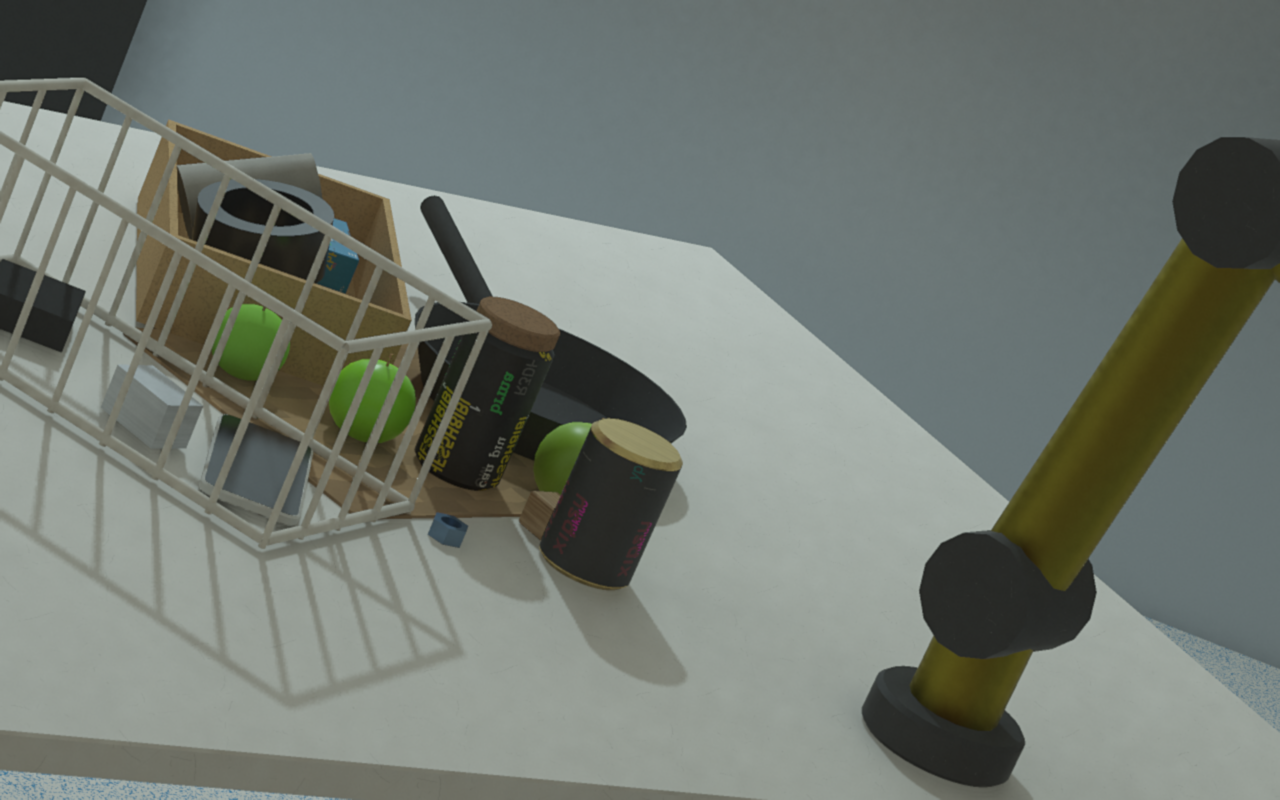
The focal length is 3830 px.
**How far does the block at pixel (152, 406) sit from the nut at pixel (448, 530)? [feet]**
0.8 feet

**Could you estimate how far the phone at pixel (256, 469) is from the camera? [feet]**
9.0 feet

**Estimate the distance between the camera and the jar at pixel (490, 395). [feet]**
9.5 feet

**What's the straight distance from the jar at pixel (490, 395) over to the phone at pixel (256, 469)? [feet]**
0.7 feet

**How far does the block at pixel (152, 406) lie from the point of view of this shot? [feet]**
9.0 feet

**What's the spatial distance between pixel (1196, 228) and pixel (431, 544)? [feet]**
2.0 feet

**Find the distance between the nut at pixel (448, 530) and the camera. [feet]**
9.2 feet

